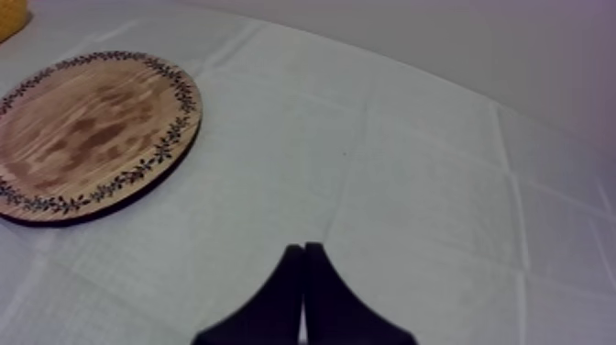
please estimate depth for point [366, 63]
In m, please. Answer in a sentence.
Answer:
Point [366, 63] has a depth from the camera of 0.57 m.
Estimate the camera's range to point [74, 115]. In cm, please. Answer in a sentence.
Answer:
Point [74, 115] lies at roughly 34 cm from the camera.
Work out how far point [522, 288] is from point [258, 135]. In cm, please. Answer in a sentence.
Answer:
Between point [522, 288] and point [258, 135], the distance is 34 cm.
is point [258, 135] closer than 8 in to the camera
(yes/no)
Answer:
No
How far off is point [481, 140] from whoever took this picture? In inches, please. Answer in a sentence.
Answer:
From the viewpoint of this photo, point [481, 140] is 19 in away.
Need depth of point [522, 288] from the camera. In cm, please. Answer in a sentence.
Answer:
Point [522, 288] is at a depth of 32 cm.
